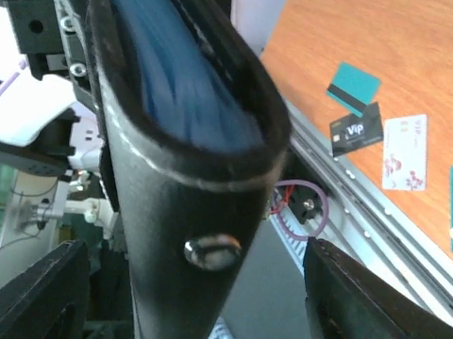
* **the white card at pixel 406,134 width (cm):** 4.9
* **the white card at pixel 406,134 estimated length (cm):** 8.4
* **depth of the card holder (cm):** 4.5
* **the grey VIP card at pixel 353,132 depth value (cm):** 49.6
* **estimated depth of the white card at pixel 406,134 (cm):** 42.4
